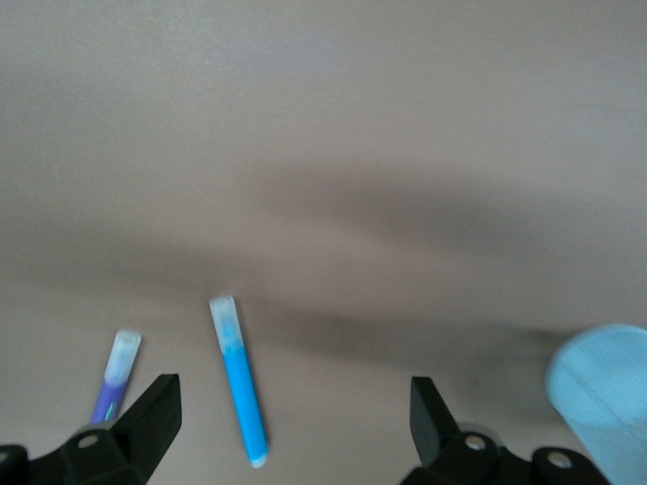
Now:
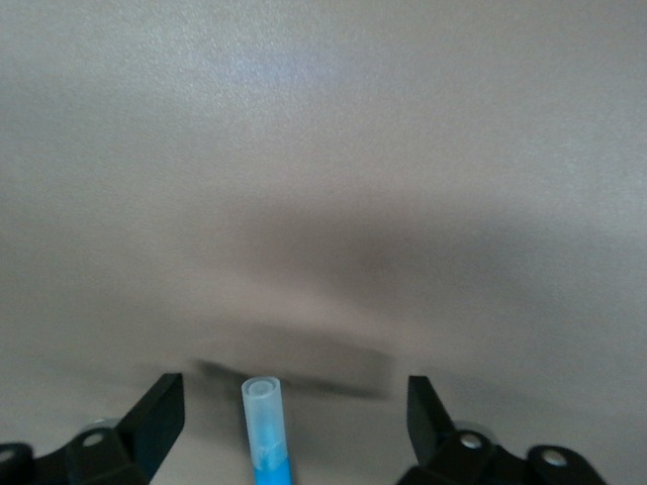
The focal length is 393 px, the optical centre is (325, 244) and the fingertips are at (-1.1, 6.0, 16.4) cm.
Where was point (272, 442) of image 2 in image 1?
[232, 336]
